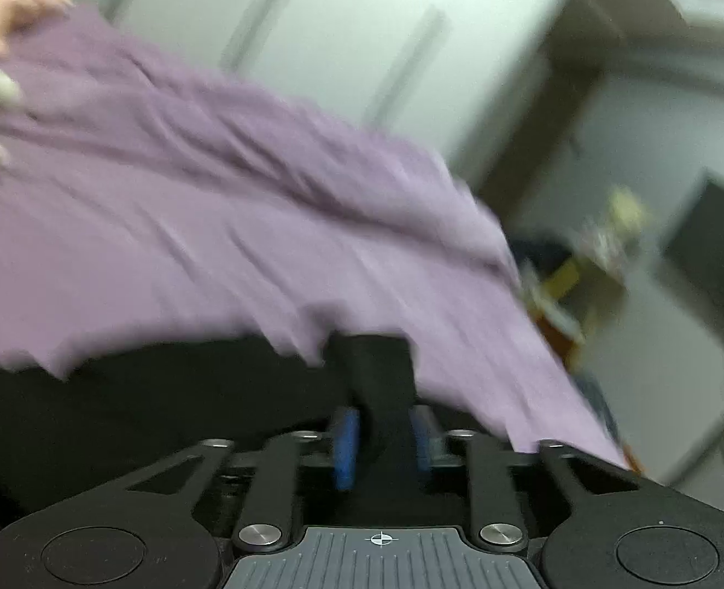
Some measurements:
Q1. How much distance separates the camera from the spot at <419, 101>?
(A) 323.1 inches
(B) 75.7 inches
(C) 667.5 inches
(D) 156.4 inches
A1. B

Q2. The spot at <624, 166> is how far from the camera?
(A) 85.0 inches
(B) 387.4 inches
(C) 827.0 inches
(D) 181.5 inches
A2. A

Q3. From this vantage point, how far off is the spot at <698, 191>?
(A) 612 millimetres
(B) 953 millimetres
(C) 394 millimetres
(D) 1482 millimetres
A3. D

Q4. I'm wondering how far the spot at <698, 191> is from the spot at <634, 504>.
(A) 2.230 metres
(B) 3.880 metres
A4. A

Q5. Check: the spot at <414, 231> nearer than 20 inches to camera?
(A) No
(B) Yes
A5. A

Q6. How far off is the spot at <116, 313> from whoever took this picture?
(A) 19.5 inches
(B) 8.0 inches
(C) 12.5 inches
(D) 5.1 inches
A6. C

